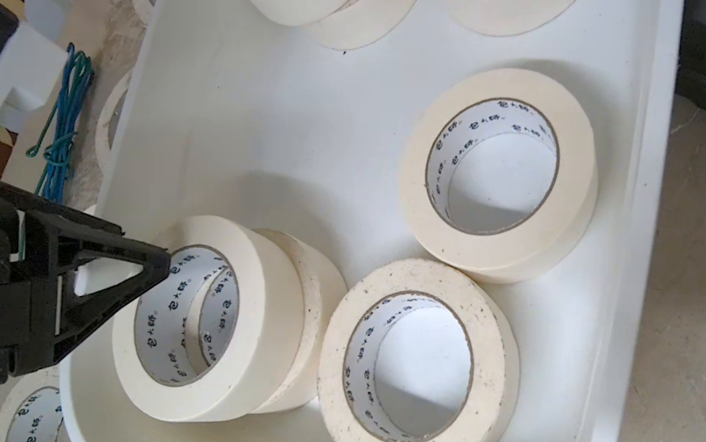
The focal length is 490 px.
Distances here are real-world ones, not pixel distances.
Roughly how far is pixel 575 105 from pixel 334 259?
0.19m

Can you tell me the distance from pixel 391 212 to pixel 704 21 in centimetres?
20.7

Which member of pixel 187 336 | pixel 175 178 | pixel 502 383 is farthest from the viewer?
pixel 175 178

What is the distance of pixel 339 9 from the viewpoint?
0.38 m

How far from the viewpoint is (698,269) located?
237 millimetres

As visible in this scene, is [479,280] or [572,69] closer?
[479,280]

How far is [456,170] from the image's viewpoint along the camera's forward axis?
330 mm

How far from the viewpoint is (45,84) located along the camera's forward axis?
25.0cm

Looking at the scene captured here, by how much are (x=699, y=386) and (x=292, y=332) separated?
0.753 ft

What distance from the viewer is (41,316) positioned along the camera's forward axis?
24.3 cm

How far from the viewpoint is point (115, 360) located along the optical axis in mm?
326

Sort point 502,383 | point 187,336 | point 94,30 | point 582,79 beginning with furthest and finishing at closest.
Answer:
point 94,30 > point 187,336 > point 582,79 > point 502,383

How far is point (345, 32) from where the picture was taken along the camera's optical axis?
39.5 centimetres

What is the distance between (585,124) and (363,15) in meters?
0.19

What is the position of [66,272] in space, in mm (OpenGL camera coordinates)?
(-132, -26, -261)

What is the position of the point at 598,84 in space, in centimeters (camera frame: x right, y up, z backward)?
(15.7, 8.1, -29.8)

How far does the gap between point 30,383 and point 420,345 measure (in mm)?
322

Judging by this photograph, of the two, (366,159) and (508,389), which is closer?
(508,389)

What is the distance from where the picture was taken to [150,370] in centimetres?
31.5

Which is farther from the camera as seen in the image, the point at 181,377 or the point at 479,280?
the point at 181,377

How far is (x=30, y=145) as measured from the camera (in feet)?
1.98

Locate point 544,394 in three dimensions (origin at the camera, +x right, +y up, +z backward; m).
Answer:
(0.110, -0.092, -0.254)

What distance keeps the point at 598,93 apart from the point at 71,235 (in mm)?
298
